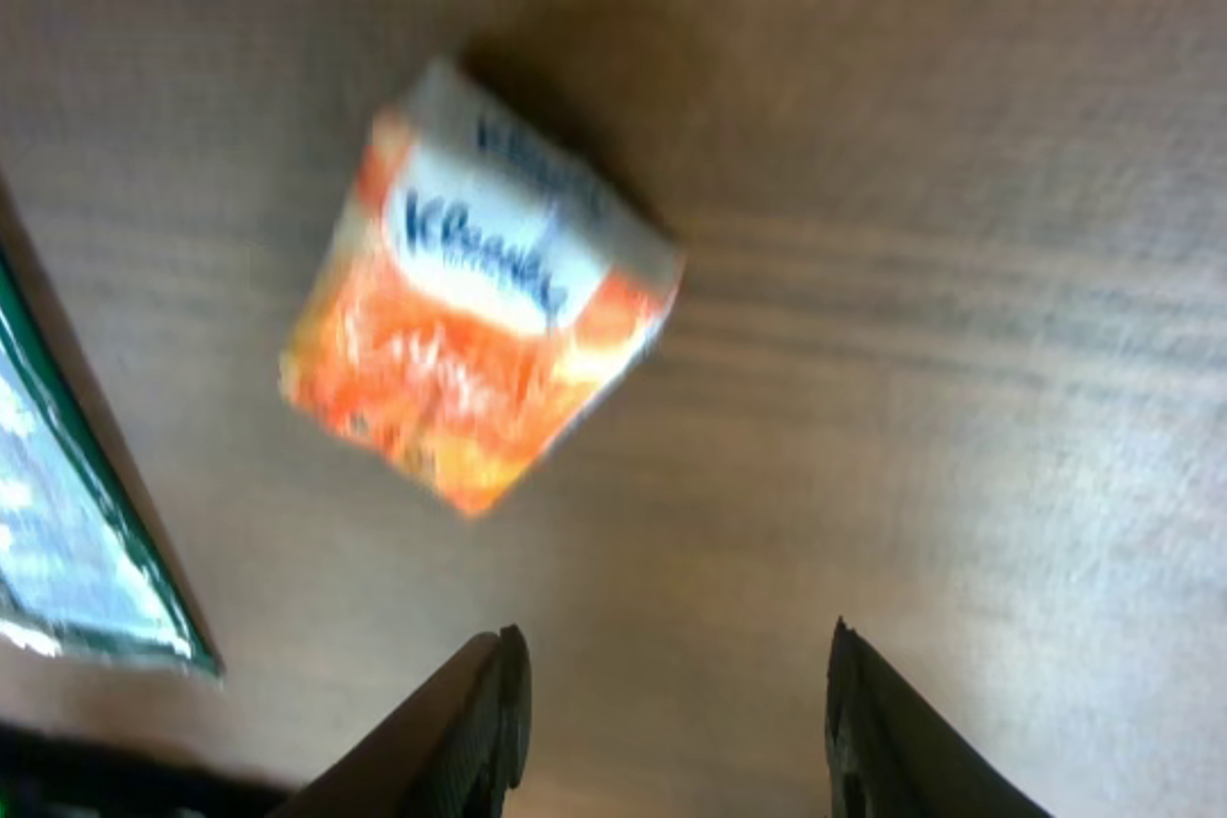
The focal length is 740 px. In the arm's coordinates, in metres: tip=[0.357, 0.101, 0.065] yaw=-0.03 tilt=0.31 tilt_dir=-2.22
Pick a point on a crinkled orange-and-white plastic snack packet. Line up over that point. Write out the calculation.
Crinkled orange-and-white plastic snack packet: pixel (489, 305)
Going straight down, the gripper lands at: (725, 352)
Offset right in the image ≈ -0.035 m
Offset up in the image ≈ 0.025 m
Image right, in the arm's axes = (cos(yaw), sin(yaw)) = (cos(-0.03), sin(-0.03)) = (1.000, -0.030)
Image up, in the arm's axes = (-sin(yaw), cos(yaw)) = (0.030, 1.000)
Move = offset right · image right + offset up · image up = -0.035 · (1.000, -0.030) + 0.025 · (0.030, 1.000) = (-0.034, 0.026) m
New position = tip + move = (0.357, 0.101) + (-0.034, 0.026) = (0.323, 0.127) m
Length of the move = √((-0.034)² + 0.026²) = 0.043 m
Already lined up (within 0.02 m)? 0.043 ≥ 0.02, so no
